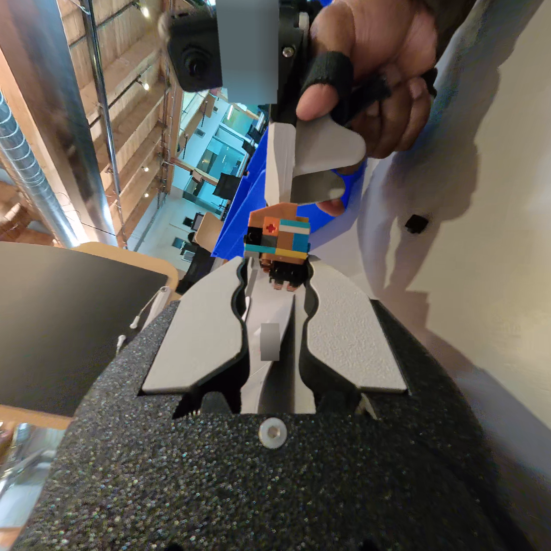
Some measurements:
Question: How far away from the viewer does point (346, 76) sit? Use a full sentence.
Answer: The distance from the camera to point (346, 76) is 12.9 centimeters.

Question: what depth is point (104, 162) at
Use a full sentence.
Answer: From where the picture was taken, point (104, 162) is about 443.5 centimeters away.

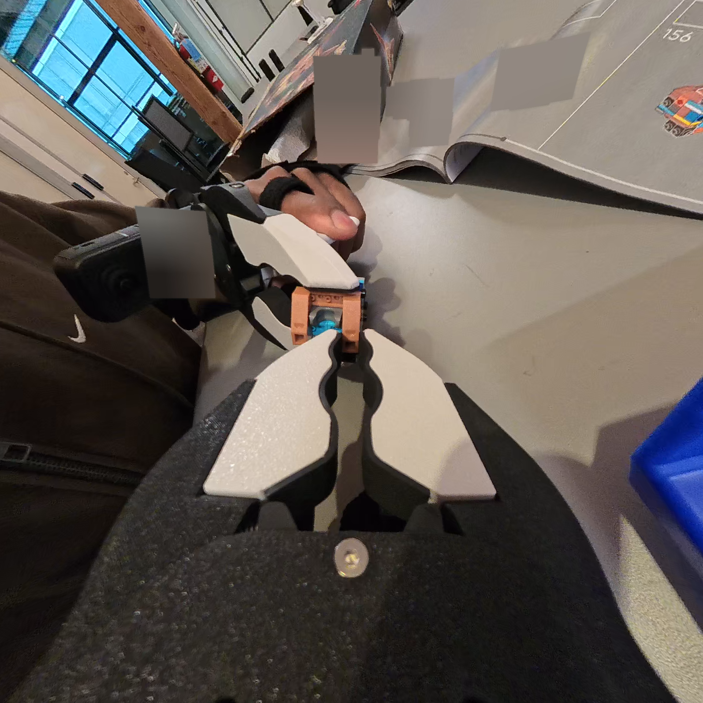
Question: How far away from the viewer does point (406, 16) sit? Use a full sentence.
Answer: The distance from the camera to point (406, 16) is 53.6 centimeters.

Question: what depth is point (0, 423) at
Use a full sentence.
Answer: From where the picture was taken, point (0, 423) is about 17.1 centimeters away.

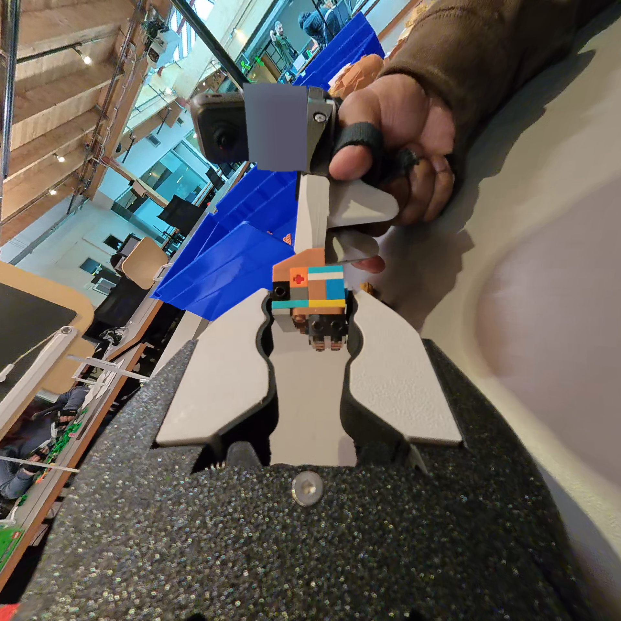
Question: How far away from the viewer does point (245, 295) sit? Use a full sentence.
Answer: The distance from the camera to point (245, 295) is 35.6 centimeters.

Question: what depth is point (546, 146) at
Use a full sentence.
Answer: From where the picture was taken, point (546, 146) is about 18.2 centimeters away.

